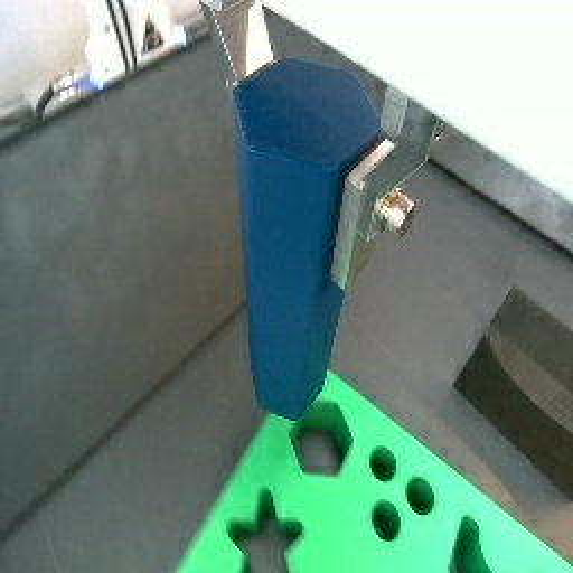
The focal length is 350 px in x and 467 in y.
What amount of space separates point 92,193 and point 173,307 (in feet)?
0.368

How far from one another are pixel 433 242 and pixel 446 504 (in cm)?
26.7

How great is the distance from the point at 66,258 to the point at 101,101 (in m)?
0.116

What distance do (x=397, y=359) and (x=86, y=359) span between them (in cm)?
31.4

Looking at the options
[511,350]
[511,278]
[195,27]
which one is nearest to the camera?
[511,350]

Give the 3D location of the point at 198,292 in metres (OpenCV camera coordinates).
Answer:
(-0.089, 0.002, 0.382)

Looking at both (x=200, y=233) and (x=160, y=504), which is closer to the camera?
(x=160, y=504)

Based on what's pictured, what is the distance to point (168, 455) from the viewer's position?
335 millimetres

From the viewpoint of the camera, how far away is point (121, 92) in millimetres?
338

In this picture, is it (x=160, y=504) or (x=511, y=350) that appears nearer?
(x=160, y=504)

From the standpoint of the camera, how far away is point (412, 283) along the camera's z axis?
0.428m

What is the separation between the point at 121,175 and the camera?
0.339 m

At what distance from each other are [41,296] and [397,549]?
0.332 metres

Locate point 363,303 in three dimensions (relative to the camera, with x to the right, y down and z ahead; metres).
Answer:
(0.099, 0.013, 0.414)

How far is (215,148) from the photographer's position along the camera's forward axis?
386mm

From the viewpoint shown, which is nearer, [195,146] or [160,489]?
[160,489]

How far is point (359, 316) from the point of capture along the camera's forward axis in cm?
40.6

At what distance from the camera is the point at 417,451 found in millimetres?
284

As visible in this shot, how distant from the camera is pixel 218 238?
15.37 inches

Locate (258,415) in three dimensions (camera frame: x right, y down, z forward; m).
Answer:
(-0.021, 0.095, 0.353)

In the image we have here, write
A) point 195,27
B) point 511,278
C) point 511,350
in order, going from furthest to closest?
point 195,27 > point 511,278 > point 511,350

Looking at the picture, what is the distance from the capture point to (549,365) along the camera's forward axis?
0.361 meters

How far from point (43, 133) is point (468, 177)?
516mm
